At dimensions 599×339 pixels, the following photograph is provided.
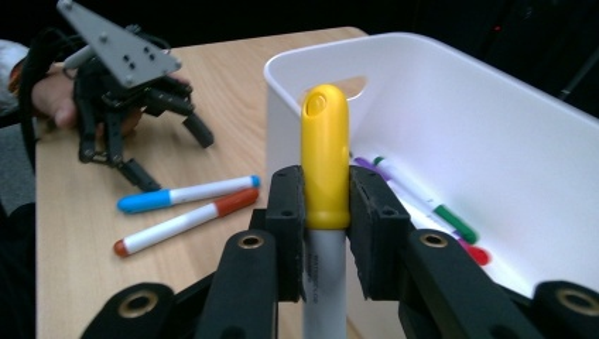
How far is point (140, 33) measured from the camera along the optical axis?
0.276 metres

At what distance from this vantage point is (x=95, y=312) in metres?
0.229

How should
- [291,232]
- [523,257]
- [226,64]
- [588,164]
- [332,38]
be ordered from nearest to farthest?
[291,232] → [588,164] → [523,257] → [226,64] → [332,38]

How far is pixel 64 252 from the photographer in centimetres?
25.8

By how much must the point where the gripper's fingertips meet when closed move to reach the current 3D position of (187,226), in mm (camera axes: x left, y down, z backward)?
(111, 46, -168)

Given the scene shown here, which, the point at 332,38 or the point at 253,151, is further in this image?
the point at 332,38

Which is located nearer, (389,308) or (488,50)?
(389,308)

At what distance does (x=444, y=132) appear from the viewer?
0.998 ft

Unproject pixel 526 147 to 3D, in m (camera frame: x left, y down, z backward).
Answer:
(-0.186, -0.018, -0.249)

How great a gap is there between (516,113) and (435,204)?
11.3 centimetres

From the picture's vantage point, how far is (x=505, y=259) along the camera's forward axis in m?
0.287

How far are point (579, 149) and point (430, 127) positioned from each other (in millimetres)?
120

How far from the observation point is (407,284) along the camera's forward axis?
0.236 feet

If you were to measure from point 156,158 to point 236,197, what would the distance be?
115 mm

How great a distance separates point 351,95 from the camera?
1.564 ft

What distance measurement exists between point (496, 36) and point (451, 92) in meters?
1.523

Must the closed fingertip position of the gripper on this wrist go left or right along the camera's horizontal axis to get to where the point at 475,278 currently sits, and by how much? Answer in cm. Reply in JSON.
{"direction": "right", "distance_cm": 2.5}

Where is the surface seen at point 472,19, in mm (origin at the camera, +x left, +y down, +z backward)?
(-817, -709, -1435)

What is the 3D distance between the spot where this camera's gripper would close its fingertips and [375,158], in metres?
0.266

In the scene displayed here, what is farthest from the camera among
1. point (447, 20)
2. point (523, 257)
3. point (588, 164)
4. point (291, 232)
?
point (447, 20)

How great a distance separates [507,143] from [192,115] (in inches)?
12.31

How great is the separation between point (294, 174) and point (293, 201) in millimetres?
20

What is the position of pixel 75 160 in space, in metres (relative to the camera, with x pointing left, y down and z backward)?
(0.242, -0.010, -0.330)

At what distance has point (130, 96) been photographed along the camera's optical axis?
0.293 m

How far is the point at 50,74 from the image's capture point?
30.9 cm

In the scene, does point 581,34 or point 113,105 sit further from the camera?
point 581,34

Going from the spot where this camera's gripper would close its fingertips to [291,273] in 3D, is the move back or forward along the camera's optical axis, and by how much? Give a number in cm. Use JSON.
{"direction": "back", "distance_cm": 3.6}
